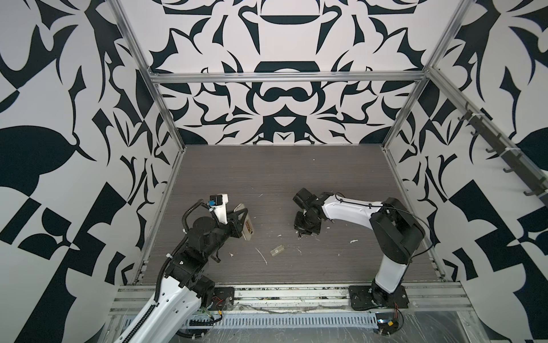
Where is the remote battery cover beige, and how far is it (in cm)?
(280, 248), 86.6 cm
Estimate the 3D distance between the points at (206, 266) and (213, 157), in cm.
76.6
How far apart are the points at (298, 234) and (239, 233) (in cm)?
32.5
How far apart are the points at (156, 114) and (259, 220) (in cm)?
71.0
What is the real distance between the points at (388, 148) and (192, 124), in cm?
111.7
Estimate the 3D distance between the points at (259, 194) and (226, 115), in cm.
44.5
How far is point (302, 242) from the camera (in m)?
0.89
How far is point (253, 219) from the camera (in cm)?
95.1
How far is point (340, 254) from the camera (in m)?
0.85
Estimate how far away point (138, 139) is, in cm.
89.3
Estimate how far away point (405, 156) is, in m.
1.12
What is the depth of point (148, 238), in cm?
94.2
